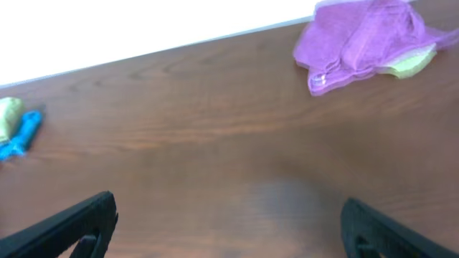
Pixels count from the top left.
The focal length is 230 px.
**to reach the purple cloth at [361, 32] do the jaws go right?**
yep

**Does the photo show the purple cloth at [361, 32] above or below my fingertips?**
above

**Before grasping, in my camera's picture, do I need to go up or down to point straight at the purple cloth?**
up

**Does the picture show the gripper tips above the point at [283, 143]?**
nope

